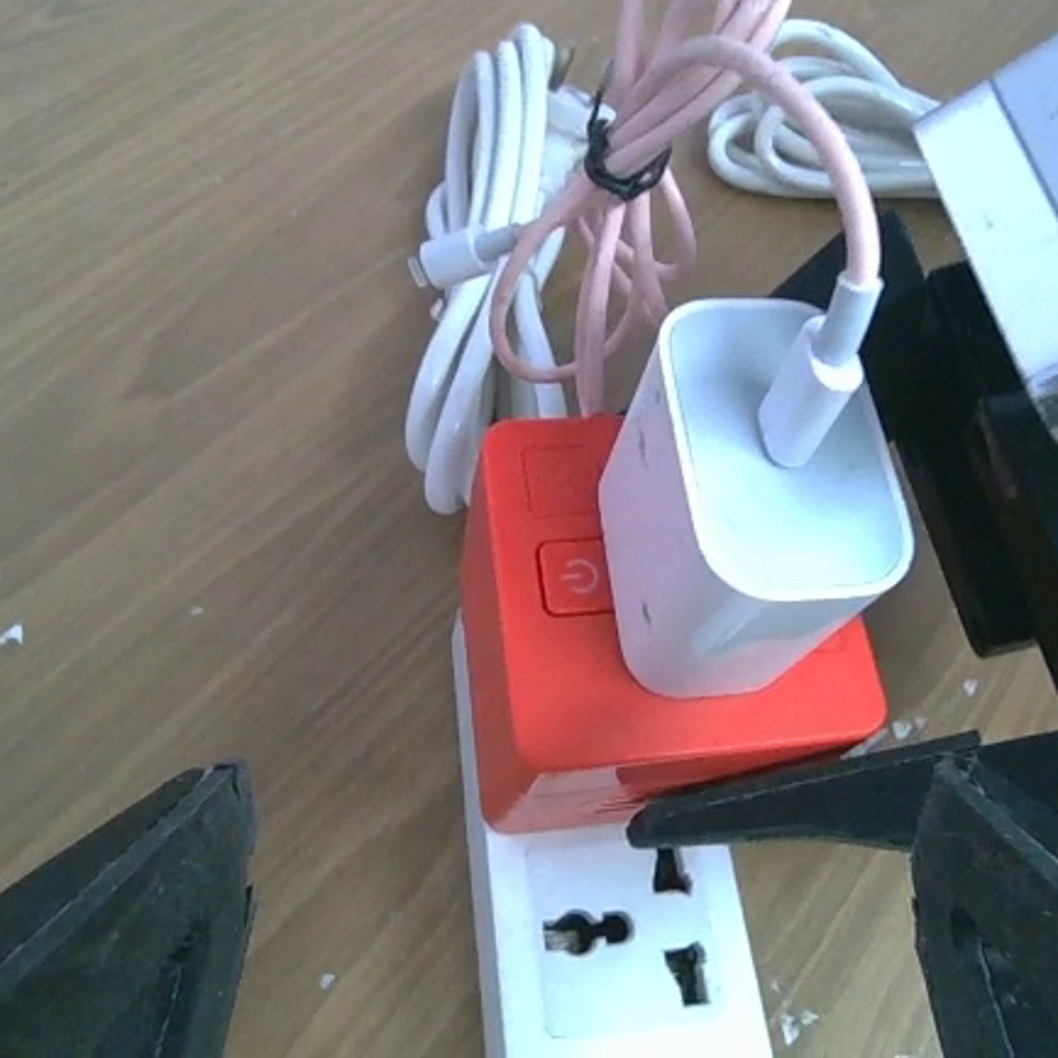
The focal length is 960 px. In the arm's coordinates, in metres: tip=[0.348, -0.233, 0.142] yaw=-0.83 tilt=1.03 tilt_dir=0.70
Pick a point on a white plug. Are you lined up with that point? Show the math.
White plug: at (748, 555)
Where the gripper would land if it went straight down: (545, 960)
Error right in the image ≈ 0.021 m
Error up in the image ≈ 0.031 m
Image right, in the arm's axes = (cos(yaw), sin(yaw)) = (cos(-0.83), sin(-0.83)) = (0.675, -0.738)
Image up, in the arm's axes = (-sin(yaw), cos(yaw)) = (0.738, 0.675)
Move = error right · image right + error up · image up = 0.021 · (0.675, -0.738) + 0.031 · (0.738, 0.675) = (0.037, 0.005) m
Target = tip + move = (0.348, -0.233) + (0.037, 0.005) = (0.385, -0.228) m
Length of the move = √(0.037² + 0.005²) = 0.037 m
Lined up (within 0.02 m)? 0.037 ≥ 0.02, so no
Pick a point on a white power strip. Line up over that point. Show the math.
White power strip: at (612, 946)
Where the gripper would land if it went straight down: (545, 960)
Error right in the image ≈ 0.013 m
Error up in the image ≈ 0.002 m
Image right, in the arm's axes = (cos(yaw), sin(yaw)) = (cos(-0.83), sin(-0.83)) = (0.675, -0.738)
Image up, in the arm's axes = (-sin(yaw), cos(yaw)) = (0.738, 0.675)
Move = error right · image right + error up · image up = 0.013 · (0.675, -0.738) + 0.002 · (0.738, 0.675) = (0.010, -0.008) m
Target = tip + move = (0.348, -0.233) + (0.010, -0.008) = (0.358, -0.241) m
Length of the move = √(0.010² + (-0.008)²) = 0.013 m
Lined up before the move (within 0.02 m)? 0.013 < 0.02, so yes
